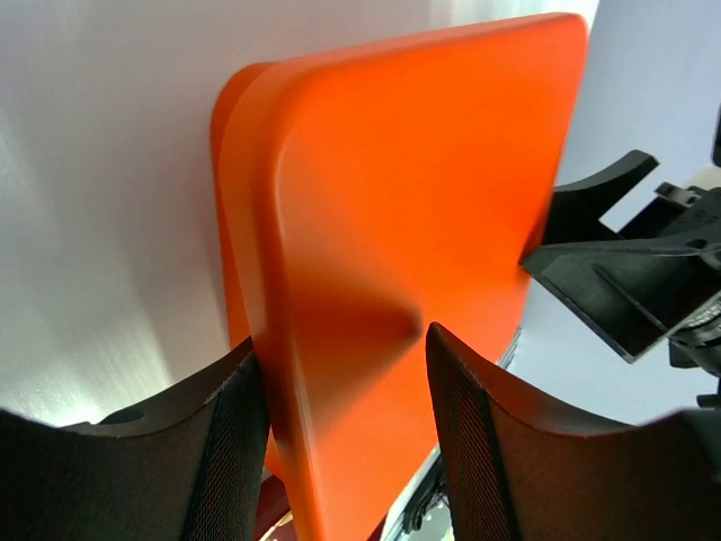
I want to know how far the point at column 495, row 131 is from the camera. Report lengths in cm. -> about 14.5 centimeters
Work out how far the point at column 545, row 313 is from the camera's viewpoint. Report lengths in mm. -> about 797 millimeters
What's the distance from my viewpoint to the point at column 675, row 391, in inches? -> about 28.5 inches
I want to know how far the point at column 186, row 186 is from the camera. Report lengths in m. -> about 0.137 meters
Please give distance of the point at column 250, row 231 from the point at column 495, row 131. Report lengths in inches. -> about 3.8 inches
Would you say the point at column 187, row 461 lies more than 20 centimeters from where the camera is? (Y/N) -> N
